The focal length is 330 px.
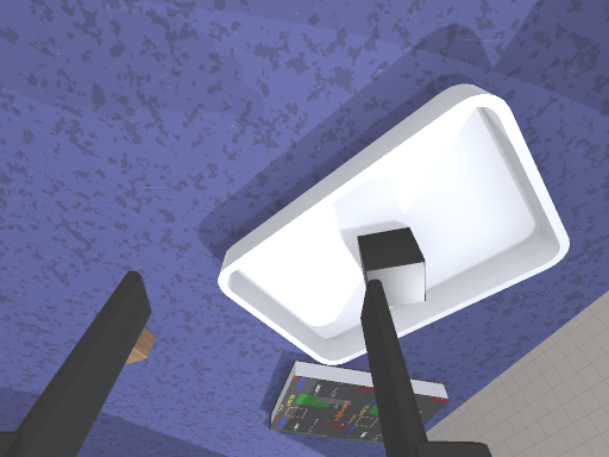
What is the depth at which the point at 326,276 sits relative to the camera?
0.328 metres

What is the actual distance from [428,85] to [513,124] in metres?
0.061

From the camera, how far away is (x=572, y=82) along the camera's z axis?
0.228 meters

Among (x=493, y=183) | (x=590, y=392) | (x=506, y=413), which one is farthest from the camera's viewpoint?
(x=506, y=413)

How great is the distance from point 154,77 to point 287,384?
380mm

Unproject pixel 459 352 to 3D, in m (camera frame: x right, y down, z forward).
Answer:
(0.193, 0.155, 0.407)

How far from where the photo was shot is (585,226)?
0.298 m

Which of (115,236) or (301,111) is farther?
(115,236)

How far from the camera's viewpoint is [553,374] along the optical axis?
61.6 centimetres

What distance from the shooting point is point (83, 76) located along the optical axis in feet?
0.734

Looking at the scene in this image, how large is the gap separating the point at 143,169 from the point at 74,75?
0.075 meters

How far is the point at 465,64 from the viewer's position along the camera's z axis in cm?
22.1

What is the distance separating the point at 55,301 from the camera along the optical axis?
350mm

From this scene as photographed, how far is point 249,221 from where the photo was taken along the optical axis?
29.3 centimetres

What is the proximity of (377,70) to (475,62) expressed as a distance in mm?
65

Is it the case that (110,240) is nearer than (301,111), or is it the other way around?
(301,111)

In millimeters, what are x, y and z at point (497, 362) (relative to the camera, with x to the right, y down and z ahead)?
(248, 171, 419)
